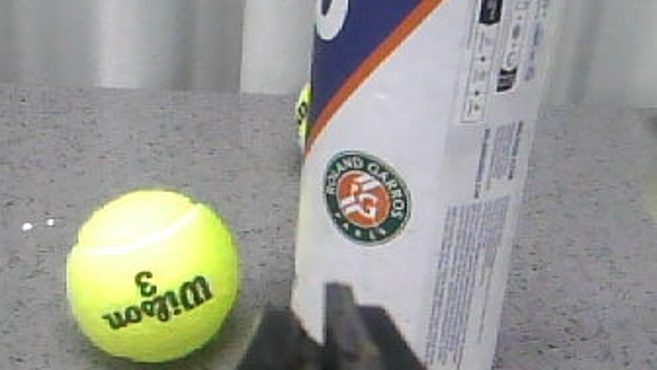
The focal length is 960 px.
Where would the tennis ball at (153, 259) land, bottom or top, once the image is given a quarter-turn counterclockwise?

Bottom

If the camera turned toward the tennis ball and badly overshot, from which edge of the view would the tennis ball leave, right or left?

Right

